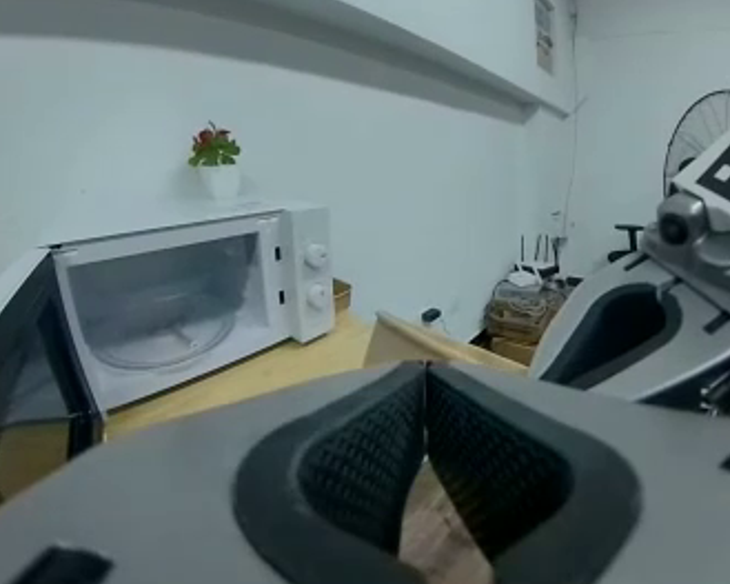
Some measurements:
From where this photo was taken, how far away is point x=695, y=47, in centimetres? 127.6 centimetres from the camera.
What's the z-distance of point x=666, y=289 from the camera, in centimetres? Maybe 13.5 centimetres.
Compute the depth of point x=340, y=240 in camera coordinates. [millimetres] Point x=340, y=240 sits about 1079 millimetres away.
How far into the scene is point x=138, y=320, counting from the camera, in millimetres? 613 millimetres.
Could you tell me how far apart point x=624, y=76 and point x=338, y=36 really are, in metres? About 2.447 metres.
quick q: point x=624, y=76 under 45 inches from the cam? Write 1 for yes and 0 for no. 0
